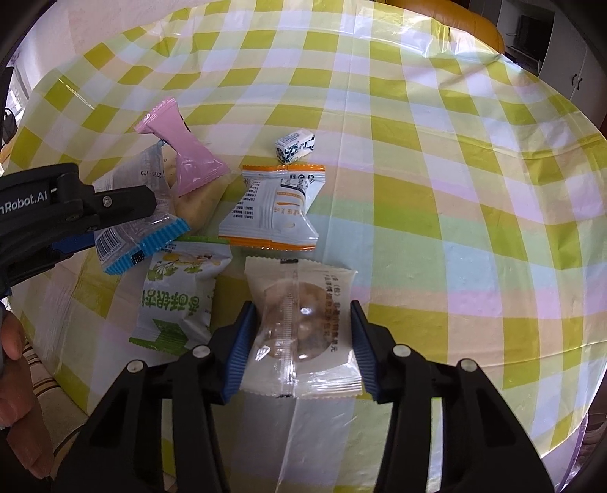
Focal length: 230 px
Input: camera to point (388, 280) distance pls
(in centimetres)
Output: 13.8 centimetres
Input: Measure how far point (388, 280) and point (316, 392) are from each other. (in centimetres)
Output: 7.9 centimetres
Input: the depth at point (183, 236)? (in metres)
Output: 0.131 metres
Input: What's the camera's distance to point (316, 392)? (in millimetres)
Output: 97 millimetres
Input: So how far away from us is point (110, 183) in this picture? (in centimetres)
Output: 10.5 centimetres
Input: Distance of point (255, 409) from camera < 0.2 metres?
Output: yes
